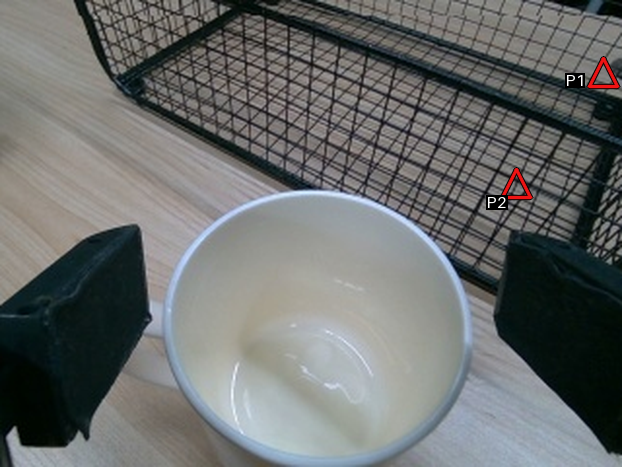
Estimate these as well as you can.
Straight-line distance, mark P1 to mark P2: 17 cm.
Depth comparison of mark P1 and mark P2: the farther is mark P1.
